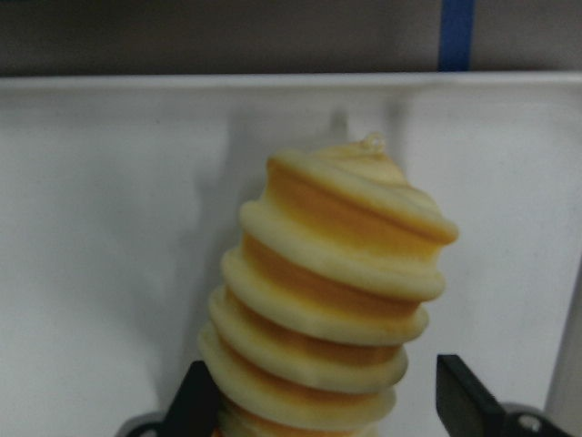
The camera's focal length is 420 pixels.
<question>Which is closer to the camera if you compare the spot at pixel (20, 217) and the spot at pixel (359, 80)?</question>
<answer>The spot at pixel (359, 80).</answer>
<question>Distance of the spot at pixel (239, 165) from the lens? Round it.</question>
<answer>14 centimetres.</answer>
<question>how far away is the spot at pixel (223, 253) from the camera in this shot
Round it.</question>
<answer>15 centimetres.</answer>
